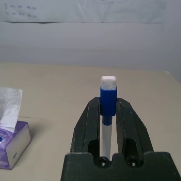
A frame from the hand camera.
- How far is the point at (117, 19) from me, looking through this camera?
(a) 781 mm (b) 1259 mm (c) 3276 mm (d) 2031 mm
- (b) 1259 mm
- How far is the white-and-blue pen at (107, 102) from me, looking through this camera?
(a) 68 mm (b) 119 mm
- (b) 119 mm
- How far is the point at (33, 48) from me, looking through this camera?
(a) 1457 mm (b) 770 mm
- (a) 1457 mm
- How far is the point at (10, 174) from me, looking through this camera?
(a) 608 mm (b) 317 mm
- (b) 317 mm
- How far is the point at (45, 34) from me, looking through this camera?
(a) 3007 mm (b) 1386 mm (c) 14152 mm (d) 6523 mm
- (b) 1386 mm
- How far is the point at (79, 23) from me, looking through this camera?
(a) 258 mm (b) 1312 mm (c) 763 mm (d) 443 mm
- (b) 1312 mm
